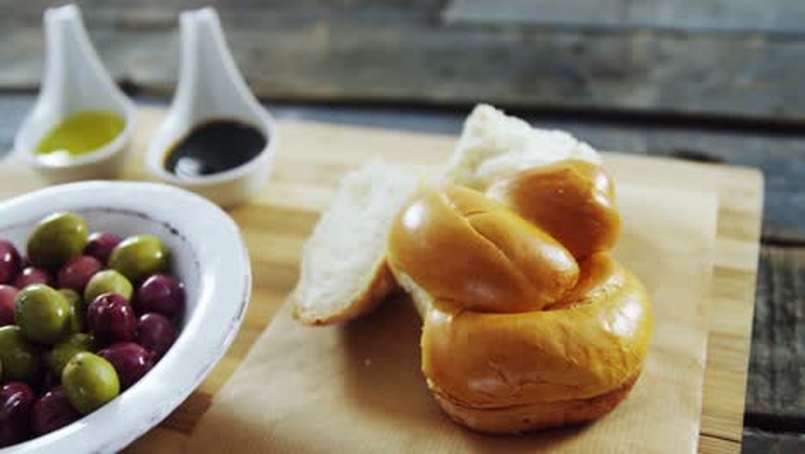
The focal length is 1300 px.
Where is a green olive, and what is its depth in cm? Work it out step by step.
Position in the image: (90, 382)
Edge pixels: (76, 355), (100, 406)
Size in pixels = sqrt((100 - 76)^2 + (406 - 355)^2) = 56 px
Real size ≈ 2.0 cm
Distance from the camera = focal length * real size / size in pixels = 1300 * 2.0 / 56 = 46.4 cm
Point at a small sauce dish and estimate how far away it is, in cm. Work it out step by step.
Position in the image: (212, 121)
Edge pixels: (200, 9), (222, 205)
Size in pixels = sqrt((222 - 200)^2 + (205 - 9)^2) = 197 px
Real size ≈ 9.7 cm
Distance from the camera = focal length * real size / size in pixels = 1300 * 9.7 / 197 = 64.0 cm
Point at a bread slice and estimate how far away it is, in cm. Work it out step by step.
Position in the image: (351, 246)
Edge pixels: (317, 324), (389, 165)
Size in pixels = sqrt((389 - 317)^2 + (324 - 165)^2) = 175 px
Real size ≈ 7.4 cm
Distance from the camera = focal length * real size / size in pixels = 1300 * 7.4 / 175 = 55.0 cm
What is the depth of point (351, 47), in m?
0.806
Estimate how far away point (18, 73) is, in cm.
82.1
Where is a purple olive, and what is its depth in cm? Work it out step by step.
Position in the image: (129, 361)
Edge pixels: (102, 349), (148, 370)
Size in pixels = sqrt((148 - 102)^2 + (370 - 349)^2) = 51 px
Real size ≈ 1.8 cm
Distance from the camera = focal length * real size / size in pixels = 1300 * 1.8 / 51 = 45.9 cm
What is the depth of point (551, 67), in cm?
74.5
